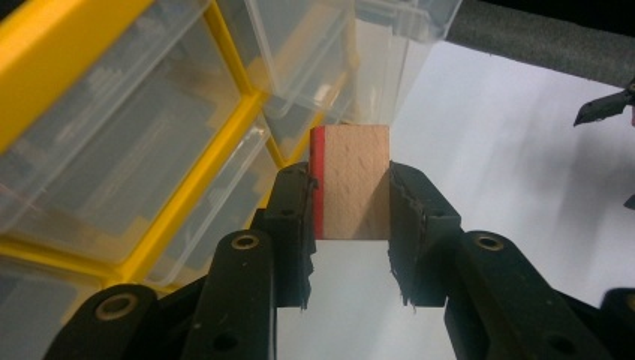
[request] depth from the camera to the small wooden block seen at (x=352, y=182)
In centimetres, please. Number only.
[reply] 9.1
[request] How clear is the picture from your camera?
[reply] The image is a bit soft and grainy, but the main things in view can be made out.
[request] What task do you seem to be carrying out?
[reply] I seem to be moving a small wooden block near a set of clear drawers, perhaps to put it in one or after taking it out.
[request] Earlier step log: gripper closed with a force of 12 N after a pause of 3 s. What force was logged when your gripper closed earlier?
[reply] The log gives a closing force of 12 N.
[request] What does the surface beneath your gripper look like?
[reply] A plain whitish surface
